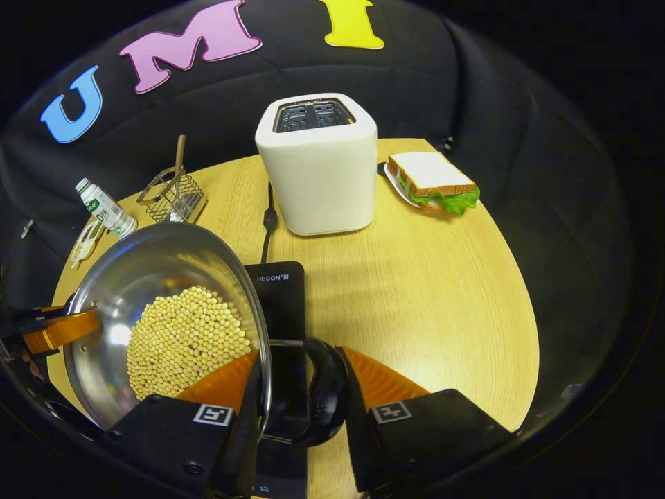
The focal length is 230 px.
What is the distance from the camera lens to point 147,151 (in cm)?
44.4

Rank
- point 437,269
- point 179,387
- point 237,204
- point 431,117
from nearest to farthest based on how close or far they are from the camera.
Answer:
point 179,387 → point 437,269 → point 237,204 → point 431,117

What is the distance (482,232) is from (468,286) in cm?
10.4

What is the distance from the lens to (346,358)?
116 millimetres

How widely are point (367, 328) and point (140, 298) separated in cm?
25.9

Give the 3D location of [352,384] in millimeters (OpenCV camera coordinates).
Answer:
(13, 73, 89)

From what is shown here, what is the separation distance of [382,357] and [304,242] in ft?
0.616

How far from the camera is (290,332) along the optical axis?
181 mm

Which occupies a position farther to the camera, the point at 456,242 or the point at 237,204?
the point at 237,204

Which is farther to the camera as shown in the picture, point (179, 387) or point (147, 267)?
point (147, 267)

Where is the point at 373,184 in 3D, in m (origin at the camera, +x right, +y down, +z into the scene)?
(0.047, -0.081, 0.234)

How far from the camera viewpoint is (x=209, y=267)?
0.175 m

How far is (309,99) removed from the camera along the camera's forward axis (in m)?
0.262

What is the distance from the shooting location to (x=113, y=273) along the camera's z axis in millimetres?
154

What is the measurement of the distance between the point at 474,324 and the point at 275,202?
13.82 inches

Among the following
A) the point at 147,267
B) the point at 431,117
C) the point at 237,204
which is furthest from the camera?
the point at 431,117

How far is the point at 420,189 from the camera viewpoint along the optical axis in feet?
0.881

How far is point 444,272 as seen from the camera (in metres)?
0.248

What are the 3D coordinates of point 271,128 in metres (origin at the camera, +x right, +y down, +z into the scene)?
(-0.057, -0.140, 0.189)

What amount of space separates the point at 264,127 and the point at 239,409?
262 millimetres

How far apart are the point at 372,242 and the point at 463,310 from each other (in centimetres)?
15.1

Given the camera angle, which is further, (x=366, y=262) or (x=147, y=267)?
(x=366, y=262)

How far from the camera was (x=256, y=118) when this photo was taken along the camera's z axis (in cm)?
48.0
